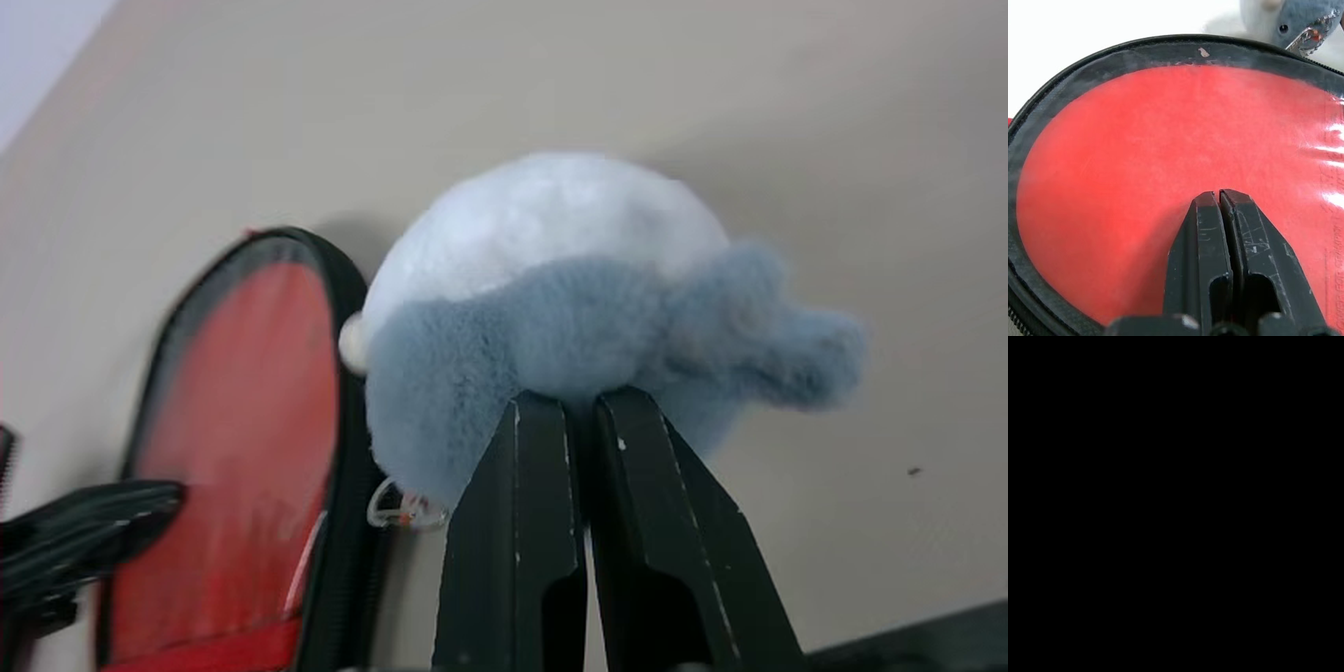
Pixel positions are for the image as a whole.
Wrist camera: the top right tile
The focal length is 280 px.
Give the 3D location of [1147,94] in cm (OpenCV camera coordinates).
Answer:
(-1.5, -3.8, 14.2)

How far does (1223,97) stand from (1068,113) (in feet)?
0.255

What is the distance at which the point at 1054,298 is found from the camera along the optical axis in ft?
0.275

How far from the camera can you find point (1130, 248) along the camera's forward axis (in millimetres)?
97

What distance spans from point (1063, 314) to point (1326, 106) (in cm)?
15.2

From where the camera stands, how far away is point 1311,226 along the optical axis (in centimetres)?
10.4

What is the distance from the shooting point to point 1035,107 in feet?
0.426

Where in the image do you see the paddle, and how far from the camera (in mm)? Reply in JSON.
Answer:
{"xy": [1175, 189], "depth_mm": 112}

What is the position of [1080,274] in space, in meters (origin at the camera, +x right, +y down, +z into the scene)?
(-0.031, 0.035, 0.091)

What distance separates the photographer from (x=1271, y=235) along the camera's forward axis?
0.067m

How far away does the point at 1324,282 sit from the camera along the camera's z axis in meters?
0.092

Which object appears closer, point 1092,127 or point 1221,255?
point 1221,255

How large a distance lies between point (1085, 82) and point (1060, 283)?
0.098 meters

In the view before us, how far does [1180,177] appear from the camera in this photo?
0.377ft

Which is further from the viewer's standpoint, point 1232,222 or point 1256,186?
point 1256,186

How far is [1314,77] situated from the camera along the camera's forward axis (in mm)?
156
